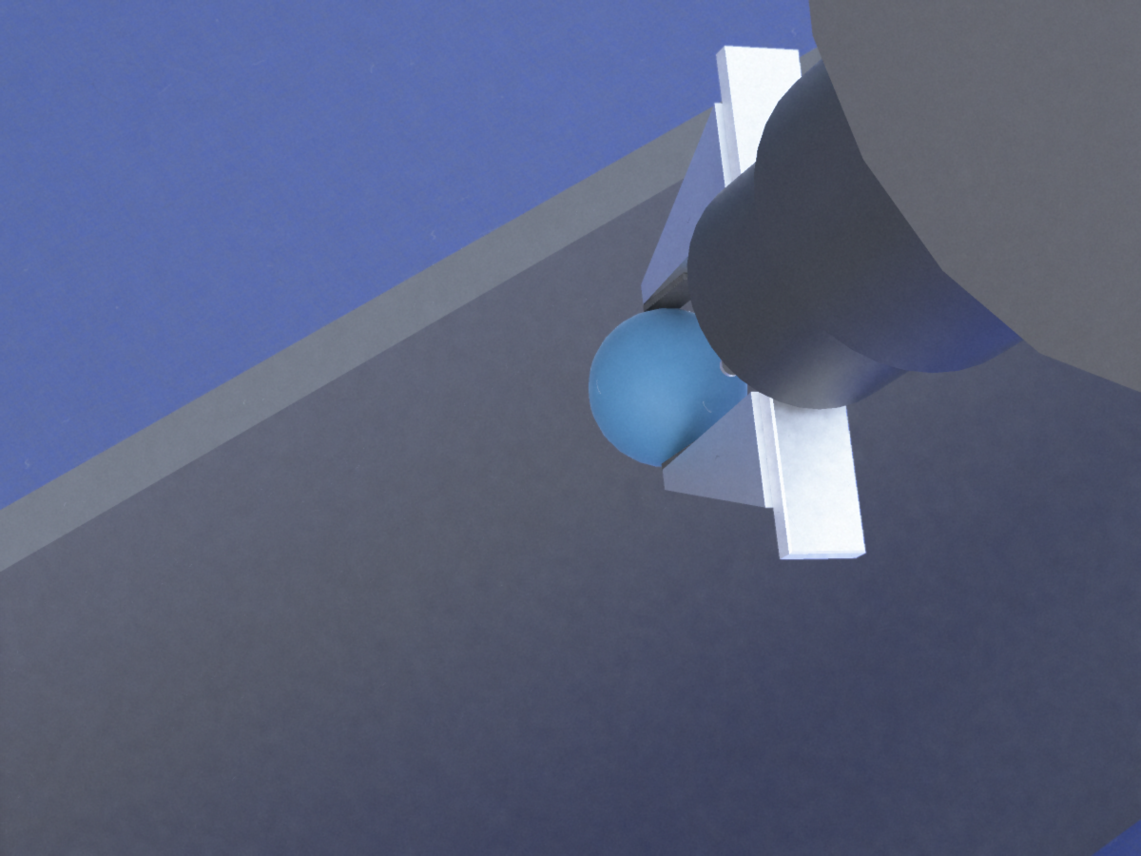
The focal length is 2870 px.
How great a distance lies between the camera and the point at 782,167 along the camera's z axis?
57.9 centimetres

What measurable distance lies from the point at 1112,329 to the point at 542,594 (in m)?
0.61

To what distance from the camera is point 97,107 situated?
2.09m

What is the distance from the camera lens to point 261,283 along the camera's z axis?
1.98 m

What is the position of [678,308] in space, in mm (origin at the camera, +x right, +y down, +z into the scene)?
(27, -30, 718)

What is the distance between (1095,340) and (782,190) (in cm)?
11.1

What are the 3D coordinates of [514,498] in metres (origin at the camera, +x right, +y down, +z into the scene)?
(-0.020, 0.025, 1.015)

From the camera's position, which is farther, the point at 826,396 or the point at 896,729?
the point at 896,729

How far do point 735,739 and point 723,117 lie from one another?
63.7cm

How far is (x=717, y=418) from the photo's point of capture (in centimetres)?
70.5

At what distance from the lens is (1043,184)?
471 mm

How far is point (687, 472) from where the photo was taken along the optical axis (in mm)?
692

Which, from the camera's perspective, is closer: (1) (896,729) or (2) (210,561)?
(2) (210,561)

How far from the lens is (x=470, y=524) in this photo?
1.01m

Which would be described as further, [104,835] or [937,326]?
[104,835]

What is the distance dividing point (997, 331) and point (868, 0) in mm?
106

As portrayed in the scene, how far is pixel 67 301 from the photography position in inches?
77.69

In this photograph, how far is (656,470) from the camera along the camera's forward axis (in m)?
1.07

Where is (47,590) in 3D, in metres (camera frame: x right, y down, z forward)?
(-0.160, 0.050, 0.876)

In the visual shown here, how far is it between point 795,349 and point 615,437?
4.14 inches

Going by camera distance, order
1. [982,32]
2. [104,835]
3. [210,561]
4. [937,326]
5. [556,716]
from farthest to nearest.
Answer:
1. [556,716]
2. [104,835]
3. [210,561]
4. [937,326]
5. [982,32]

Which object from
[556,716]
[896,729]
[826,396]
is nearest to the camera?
[826,396]

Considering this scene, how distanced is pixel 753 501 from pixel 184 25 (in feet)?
5.12
